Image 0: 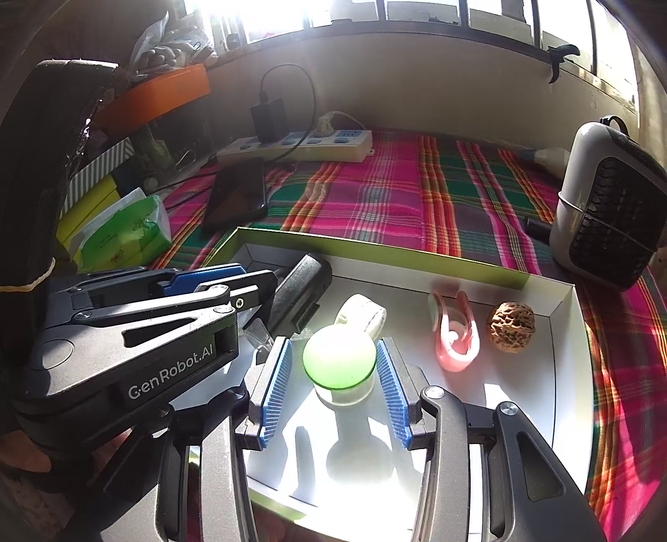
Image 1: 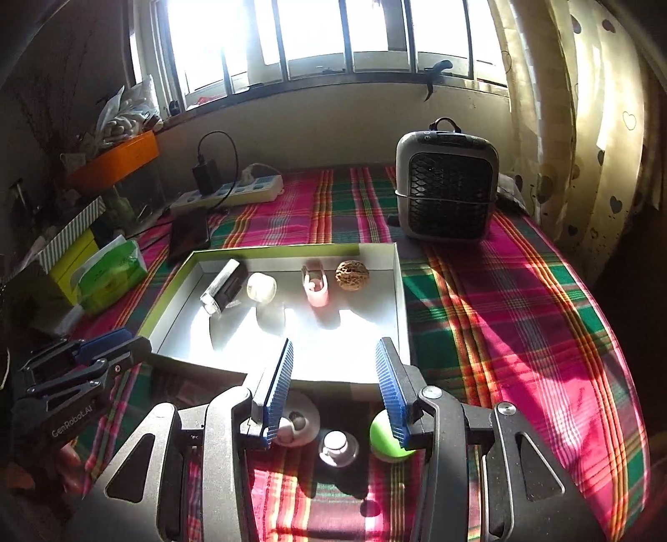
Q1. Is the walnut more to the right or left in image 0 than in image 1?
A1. right

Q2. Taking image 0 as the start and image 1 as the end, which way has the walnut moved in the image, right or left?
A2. left

